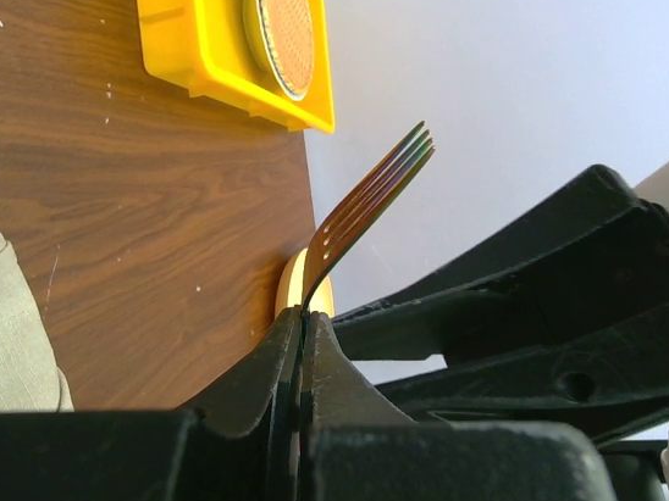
depth to point (x=628, y=110): 67.4 cm.
depth to point (x=99, y=366): 31.0 cm.
depth to point (x=216, y=148): 47.7 cm.
depth to point (x=339, y=87): 77.2 cm.
depth to point (x=473, y=270): 16.3 cm.
depth to point (x=432, y=339): 18.1 cm.
depth reading for point (x=469, y=335): 18.8 cm.
Distance (point (x=99, y=366), point (x=216, y=148)): 24.8 cm.
